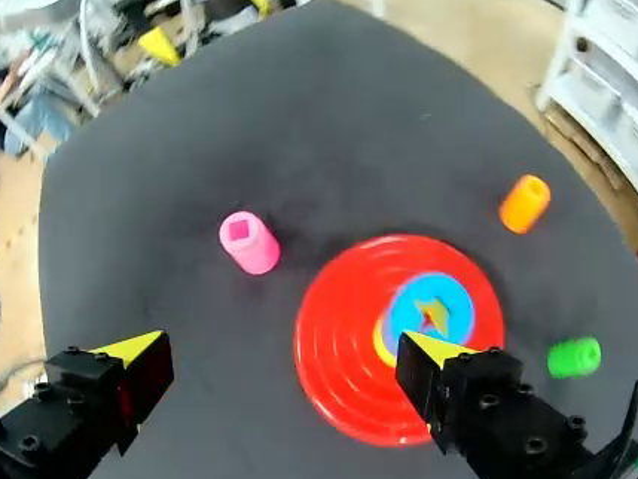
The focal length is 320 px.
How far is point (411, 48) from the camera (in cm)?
37.7
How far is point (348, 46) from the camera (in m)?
0.402
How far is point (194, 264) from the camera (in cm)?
30.3
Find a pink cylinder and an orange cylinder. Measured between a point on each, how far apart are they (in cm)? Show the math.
Pink cylinder: pixel (247, 240), depth ~ 24.4 cm
Orange cylinder: pixel (522, 207), depth ~ 22.4 cm
Difference across the image ~ 23.9 cm
Depth difference = 24.4 - 22.4 = 2.0 cm
Straight-line distance = sqrt(difference across the image**2 + depth difference**2) = sqrt(23.9**2 + 2.0**2) = 24.0 cm
